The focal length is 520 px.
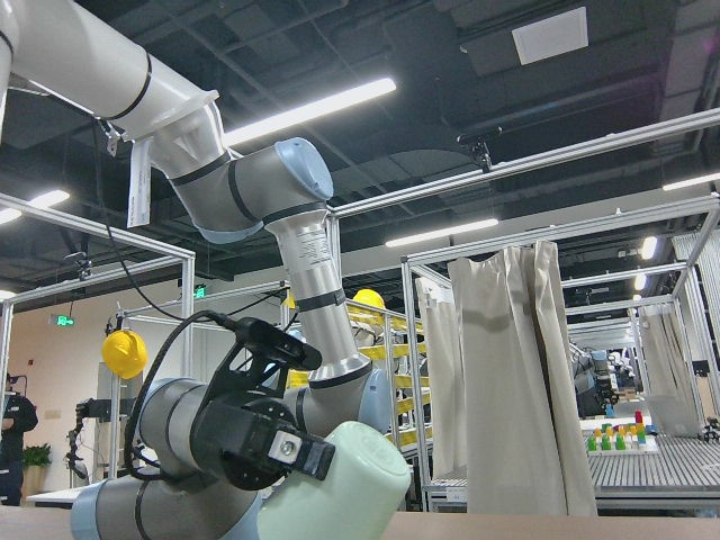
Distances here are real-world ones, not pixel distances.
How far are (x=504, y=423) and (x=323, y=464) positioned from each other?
1713 mm

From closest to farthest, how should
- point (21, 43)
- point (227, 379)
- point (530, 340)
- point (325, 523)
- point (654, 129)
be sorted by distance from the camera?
point (325, 523) < point (227, 379) < point (21, 43) < point (654, 129) < point (530, 340)

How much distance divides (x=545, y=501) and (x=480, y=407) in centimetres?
38.6

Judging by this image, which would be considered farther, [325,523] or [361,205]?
[361,205]

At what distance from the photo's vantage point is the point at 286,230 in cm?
84.5

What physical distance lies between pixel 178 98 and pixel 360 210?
918 millimetres

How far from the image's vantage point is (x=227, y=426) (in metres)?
0.42

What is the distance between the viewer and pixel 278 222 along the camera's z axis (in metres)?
0.84

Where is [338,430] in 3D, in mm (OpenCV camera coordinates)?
(-18, 123, 396)

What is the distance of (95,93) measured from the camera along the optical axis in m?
0.72

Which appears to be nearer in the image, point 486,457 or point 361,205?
point 361,205

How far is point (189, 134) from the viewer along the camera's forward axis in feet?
2.71

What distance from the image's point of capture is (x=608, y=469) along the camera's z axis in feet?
6.66

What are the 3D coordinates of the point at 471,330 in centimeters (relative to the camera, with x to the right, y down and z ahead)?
(44.1, 24.7, 207.3)

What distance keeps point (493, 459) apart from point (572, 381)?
0.41 metres

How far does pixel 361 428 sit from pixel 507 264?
5.485 ft

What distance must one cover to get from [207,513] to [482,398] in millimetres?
1567

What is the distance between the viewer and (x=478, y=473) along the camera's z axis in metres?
1.93

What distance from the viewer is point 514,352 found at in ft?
6.34

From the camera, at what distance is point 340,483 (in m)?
0.37

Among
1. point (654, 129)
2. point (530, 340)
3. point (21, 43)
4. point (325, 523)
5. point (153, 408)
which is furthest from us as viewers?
point (530, 340)

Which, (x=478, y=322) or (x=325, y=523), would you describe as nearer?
(x=325, y=523)

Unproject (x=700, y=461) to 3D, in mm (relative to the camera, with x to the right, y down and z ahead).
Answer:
(1332, 761, 2034)
